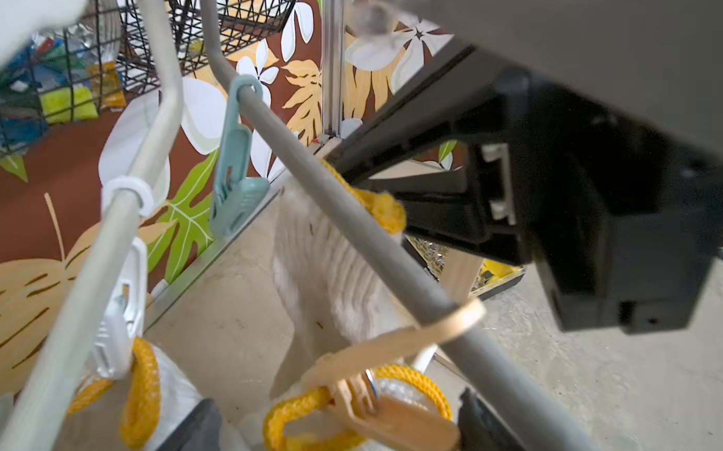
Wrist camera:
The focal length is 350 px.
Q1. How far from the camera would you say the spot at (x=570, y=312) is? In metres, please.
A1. 0.095 metres

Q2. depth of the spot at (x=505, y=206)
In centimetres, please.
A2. 10.8 centimetres

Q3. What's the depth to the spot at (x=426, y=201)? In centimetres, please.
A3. 12.9 centimetres

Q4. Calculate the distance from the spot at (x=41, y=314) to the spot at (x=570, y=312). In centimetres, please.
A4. 40.5 centimetres

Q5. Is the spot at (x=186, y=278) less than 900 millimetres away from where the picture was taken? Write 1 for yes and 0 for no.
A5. 1

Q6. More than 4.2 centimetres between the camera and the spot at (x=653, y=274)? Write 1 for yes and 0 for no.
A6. 1

